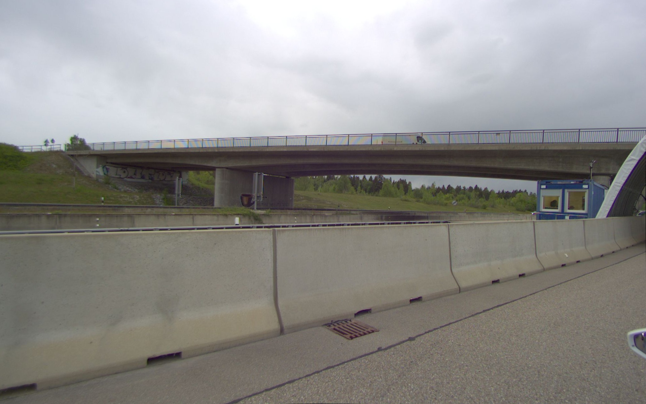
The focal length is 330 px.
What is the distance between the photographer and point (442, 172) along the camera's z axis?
42818mm

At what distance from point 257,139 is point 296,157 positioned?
509 cm

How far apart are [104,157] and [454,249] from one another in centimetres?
6103

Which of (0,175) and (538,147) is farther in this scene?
(0,175)

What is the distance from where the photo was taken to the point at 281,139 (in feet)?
125

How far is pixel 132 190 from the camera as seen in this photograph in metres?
50.9

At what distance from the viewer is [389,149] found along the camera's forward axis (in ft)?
109

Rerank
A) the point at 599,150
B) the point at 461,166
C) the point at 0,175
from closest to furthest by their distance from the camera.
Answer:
the point at 599,150, the point at 461,166, the point at 0,175

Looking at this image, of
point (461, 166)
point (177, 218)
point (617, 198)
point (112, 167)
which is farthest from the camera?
point (112, 167)

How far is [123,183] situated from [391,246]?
58.6 metres

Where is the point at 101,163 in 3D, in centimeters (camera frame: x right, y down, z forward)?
(-3586, -625, 5294)

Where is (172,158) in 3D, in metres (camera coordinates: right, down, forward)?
(-22.12, -6.42, 47.75)

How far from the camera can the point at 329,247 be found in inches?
173

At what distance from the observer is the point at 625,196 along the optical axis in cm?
1723

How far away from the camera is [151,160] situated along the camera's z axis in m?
49.3

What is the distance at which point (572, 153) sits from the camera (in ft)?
94.1

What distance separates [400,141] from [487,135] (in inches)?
392

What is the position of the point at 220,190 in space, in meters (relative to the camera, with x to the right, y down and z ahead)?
(-13.76, -1.78, 43.49)

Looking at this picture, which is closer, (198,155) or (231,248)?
(231,248)

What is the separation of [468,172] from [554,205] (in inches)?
849

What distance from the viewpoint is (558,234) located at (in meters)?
8.96

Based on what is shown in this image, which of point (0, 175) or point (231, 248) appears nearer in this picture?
point (231, 248)

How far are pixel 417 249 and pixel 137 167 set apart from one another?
61732 mm
